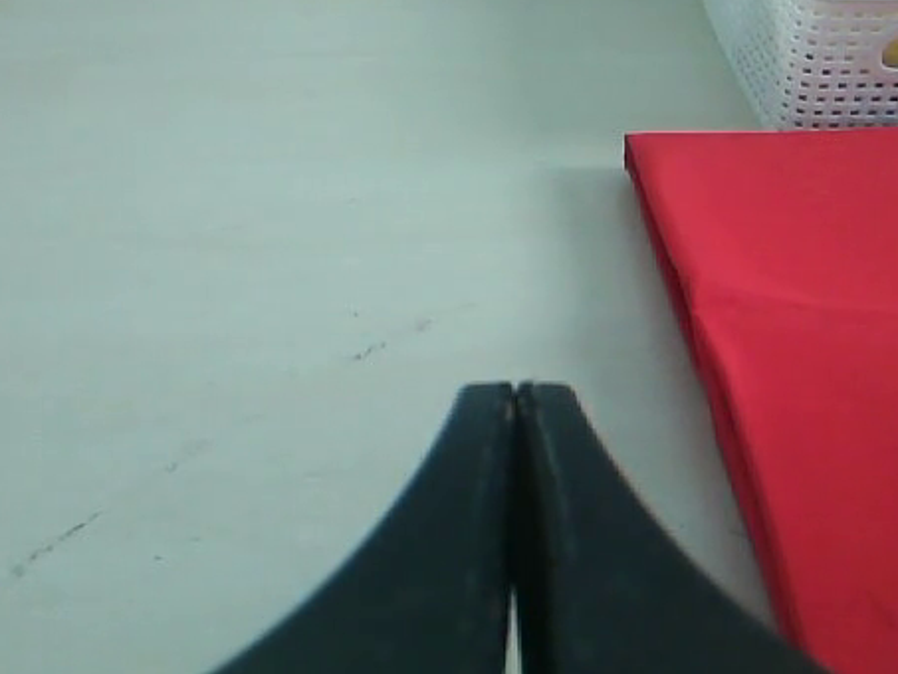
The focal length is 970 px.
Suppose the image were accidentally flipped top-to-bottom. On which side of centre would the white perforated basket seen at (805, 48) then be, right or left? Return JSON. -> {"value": "right"}
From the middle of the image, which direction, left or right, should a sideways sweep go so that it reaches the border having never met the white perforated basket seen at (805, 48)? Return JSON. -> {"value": "left"}
